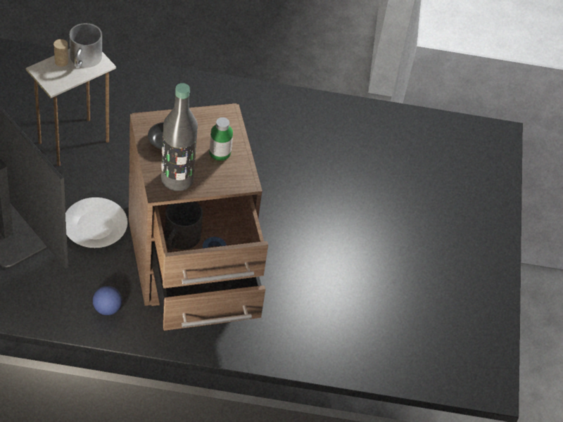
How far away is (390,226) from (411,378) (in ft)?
1.559

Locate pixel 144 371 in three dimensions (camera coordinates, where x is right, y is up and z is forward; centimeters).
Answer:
(-42.8, -50.3, 407.3)

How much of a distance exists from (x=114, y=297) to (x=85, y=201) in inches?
14.12

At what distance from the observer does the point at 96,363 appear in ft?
13.368

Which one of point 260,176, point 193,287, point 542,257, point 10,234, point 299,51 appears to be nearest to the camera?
point 193,287

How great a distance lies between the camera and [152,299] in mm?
3256

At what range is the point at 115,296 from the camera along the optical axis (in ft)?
10.557

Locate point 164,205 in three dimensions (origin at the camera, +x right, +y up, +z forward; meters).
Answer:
(-0.282, 0.014, 3.138)

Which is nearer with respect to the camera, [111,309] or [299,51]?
[111,309]

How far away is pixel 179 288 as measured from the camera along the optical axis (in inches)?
124.14

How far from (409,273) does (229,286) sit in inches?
21.07

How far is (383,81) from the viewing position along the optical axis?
15.971 feet

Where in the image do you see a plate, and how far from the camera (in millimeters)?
(96, 222), 3433 millimeters

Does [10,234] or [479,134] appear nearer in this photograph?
[10,234]

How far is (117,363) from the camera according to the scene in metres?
4.083

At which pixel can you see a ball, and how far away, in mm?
(107, 300), 3208 mm

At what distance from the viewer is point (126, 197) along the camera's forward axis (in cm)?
350.1

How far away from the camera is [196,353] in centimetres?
321.6

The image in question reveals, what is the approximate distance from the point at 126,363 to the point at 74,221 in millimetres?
803
